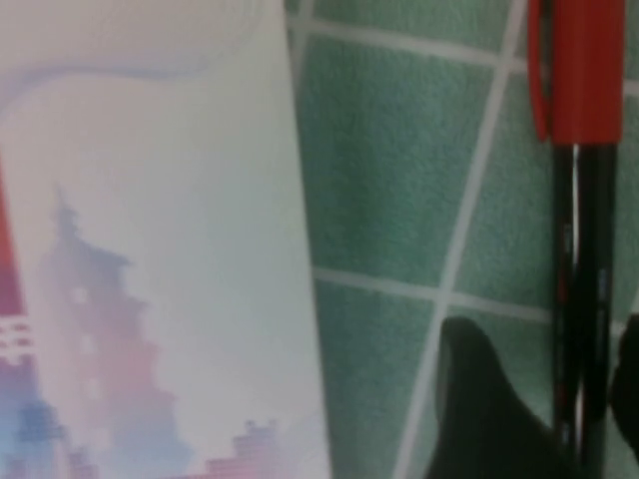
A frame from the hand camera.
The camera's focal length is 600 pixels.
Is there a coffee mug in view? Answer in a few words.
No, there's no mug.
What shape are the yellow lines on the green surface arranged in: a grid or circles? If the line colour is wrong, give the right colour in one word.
White
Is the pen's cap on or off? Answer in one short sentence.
The cap is on the pen.
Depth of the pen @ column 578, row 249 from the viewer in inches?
5.1 in.
